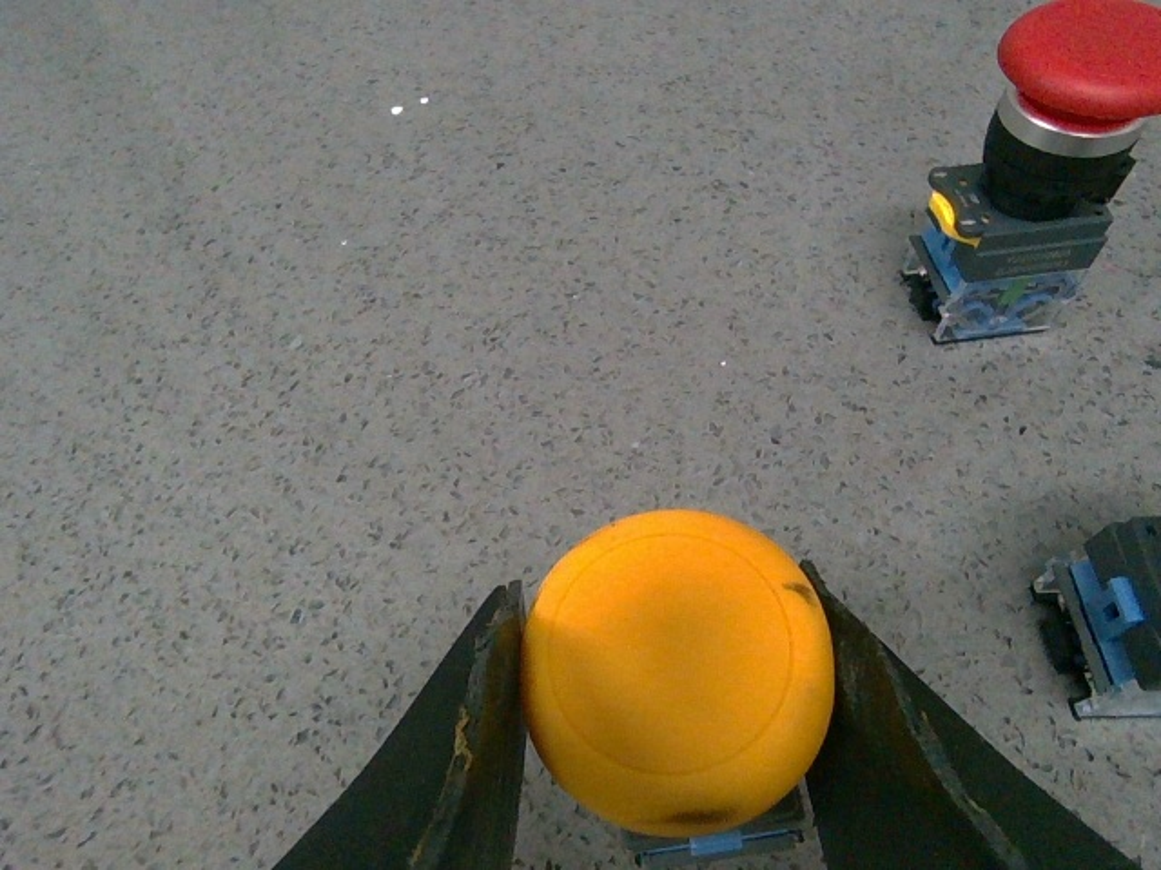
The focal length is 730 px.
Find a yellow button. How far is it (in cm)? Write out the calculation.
Pixel: (679, 666)
Edges: (678, 512), (678, 836)
Apparent size = 836 − 512 = 324 px
Physical size ≈ 3.7 cm
Depth = focal length × physical size ÷ apparent size = 730 × 3.7 ÷ 324 = 8.3 cm
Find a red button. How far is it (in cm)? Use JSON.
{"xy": [1082, 58], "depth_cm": 14.3}
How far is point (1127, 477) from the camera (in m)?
0.17
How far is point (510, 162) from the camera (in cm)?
26.7
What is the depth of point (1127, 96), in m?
0.14
